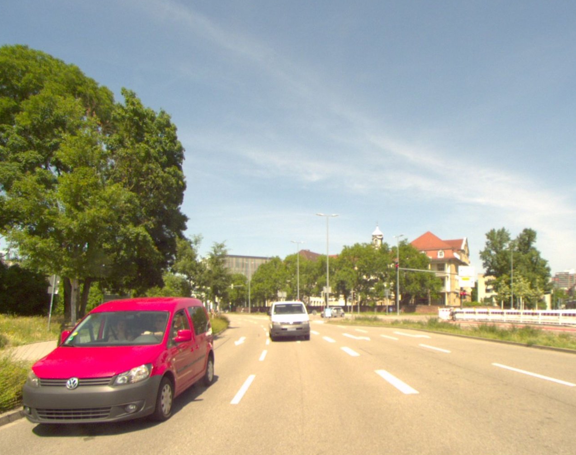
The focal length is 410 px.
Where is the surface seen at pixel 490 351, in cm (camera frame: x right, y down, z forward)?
(689, 417, 1313)

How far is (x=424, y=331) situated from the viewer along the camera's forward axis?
2303cm

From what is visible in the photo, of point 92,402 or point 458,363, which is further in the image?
point 458,363

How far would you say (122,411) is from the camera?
469cm

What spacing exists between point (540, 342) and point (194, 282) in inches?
603

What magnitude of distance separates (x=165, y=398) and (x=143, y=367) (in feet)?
1.91

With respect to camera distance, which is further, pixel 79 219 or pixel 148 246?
pixel 148 246

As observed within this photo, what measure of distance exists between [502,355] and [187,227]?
25.0 metres

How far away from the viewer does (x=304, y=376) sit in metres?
9.64

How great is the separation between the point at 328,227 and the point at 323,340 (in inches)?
1146

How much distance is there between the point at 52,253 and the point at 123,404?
519cm

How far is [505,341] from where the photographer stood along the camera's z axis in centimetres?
1491

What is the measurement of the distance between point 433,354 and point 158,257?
71.7 feet

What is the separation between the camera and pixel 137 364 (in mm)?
5394

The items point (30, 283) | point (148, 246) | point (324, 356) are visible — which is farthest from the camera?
point (30, 283)

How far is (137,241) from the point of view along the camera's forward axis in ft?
92.1

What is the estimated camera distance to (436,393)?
281 inches

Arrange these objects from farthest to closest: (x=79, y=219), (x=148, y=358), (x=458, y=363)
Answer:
1. (x=458, y=363)
2. (x=79, y=219)
3. (x=148, y=358)

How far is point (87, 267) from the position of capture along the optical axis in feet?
31.6

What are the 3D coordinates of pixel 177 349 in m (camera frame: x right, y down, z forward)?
(-1.70, 1.86, 6.12)

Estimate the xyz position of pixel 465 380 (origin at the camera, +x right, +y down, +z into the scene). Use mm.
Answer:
(3890, 3299, 8350)

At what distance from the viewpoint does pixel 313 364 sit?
38.1 feet

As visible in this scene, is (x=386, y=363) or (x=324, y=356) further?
(x=324, y=356)
